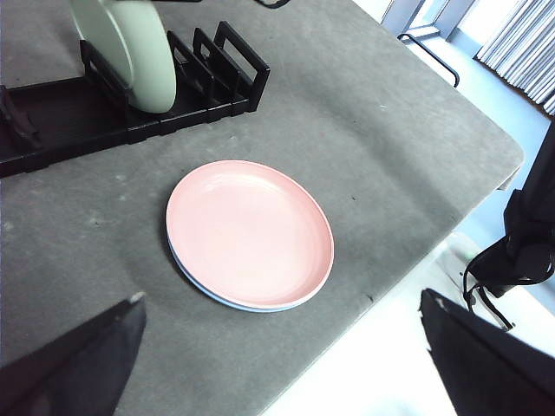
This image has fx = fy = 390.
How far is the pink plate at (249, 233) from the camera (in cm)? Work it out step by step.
Physical size ≈ 20.2 cm
Edges: (171, 195), (327, 273)
Size in pixels = sqrt((327 - 171)^2 + (273 - 195)^2) = 174 px
Depth = focal length * physical size / size in pixels = 390 * 20.2 / 174 = 45.3 cm
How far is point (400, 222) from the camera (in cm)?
59.8
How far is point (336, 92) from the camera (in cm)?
75.6
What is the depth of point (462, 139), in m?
0.813
